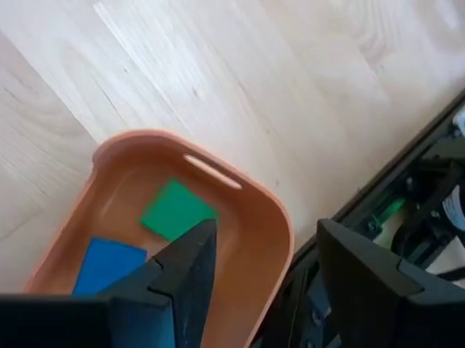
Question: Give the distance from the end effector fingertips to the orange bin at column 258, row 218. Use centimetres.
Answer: 7.6

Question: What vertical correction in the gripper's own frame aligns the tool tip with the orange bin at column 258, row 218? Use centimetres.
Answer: down: 3.3

